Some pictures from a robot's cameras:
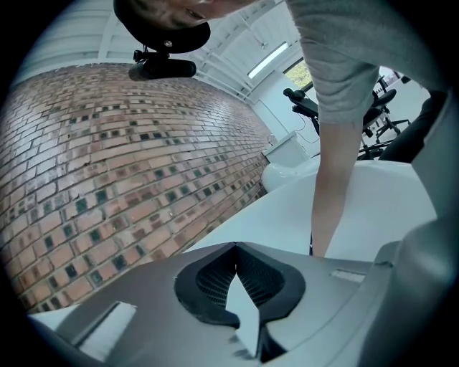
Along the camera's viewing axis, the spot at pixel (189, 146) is 63.3 cm out.
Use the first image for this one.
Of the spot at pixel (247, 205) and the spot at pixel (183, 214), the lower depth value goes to the spot at pixel (183, 214).
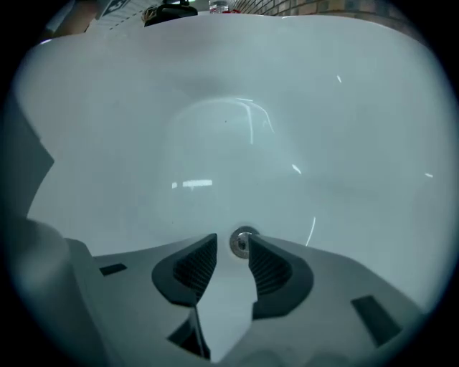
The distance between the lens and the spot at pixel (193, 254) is 6.8 cm.
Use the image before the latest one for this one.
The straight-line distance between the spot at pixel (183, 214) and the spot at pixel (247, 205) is 44.6 cm.
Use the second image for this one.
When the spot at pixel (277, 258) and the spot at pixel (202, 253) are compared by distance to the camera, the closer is the spot at pixel (277, 258).
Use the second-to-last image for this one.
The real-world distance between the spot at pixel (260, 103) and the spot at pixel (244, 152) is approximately 268.4 cm.
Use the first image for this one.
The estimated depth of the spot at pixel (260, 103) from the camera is 266.5 cm.
